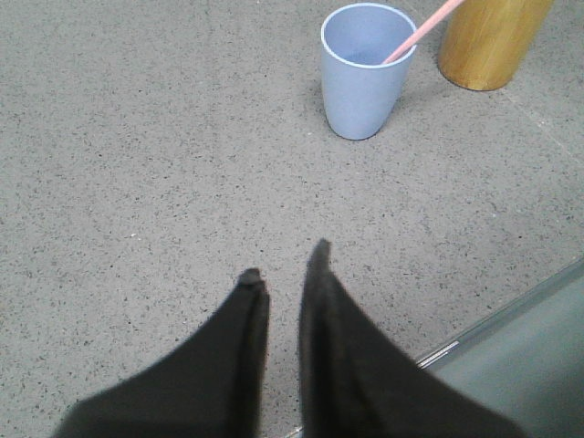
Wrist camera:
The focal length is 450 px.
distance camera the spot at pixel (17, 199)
41.2 centimetres.
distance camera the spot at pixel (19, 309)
35.7 centimetres.
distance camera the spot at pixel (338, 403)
7.8 centimetres.
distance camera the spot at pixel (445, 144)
43.6 centimetres.
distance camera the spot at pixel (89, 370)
33.2 centimetres.
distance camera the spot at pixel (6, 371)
33.2 centimetres.
